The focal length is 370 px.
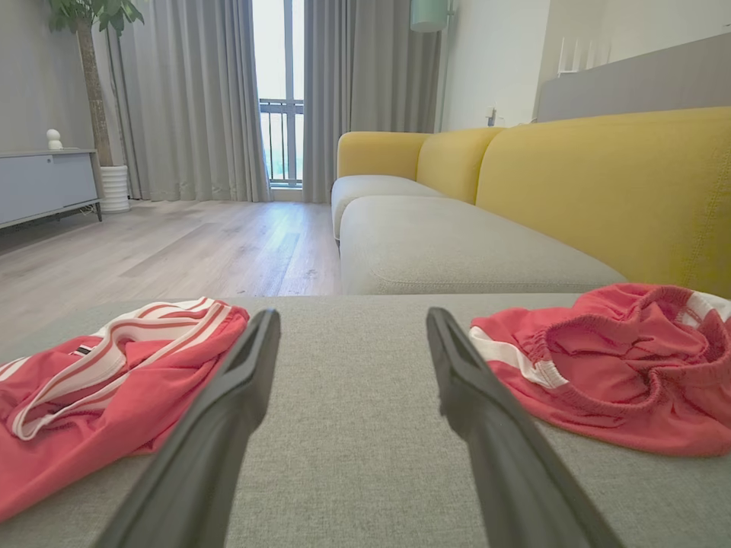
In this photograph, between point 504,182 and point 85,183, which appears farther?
point 85,183

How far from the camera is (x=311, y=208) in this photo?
11.245ft

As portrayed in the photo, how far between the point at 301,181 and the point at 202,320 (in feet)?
12.112

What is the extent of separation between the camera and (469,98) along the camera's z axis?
8.992 ft

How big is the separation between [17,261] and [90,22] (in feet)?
6.545

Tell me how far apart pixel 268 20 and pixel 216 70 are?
664 mm

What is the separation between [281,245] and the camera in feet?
7.199

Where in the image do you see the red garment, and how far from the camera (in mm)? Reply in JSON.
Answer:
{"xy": [624, 372], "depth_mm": 270}

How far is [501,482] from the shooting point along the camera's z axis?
63 millimetres

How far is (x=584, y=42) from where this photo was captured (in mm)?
1750

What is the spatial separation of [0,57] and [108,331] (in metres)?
3.032

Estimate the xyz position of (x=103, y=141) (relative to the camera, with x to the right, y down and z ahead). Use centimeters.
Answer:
(-207.3, -105.8, 286.4)

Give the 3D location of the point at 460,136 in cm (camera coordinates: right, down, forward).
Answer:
(50.4, -73.2, 202.9)

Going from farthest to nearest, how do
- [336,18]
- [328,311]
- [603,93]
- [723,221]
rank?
[336,18] > [603,93] > [723,221] > [328,311]

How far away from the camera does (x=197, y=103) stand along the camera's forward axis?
3.443 m

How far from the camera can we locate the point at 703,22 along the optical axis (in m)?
1.266

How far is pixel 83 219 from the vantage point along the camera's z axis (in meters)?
2.631

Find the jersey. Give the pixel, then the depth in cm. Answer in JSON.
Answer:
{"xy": [91, 396], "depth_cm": 22.6}

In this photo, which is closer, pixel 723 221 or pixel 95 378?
pixel 95 378
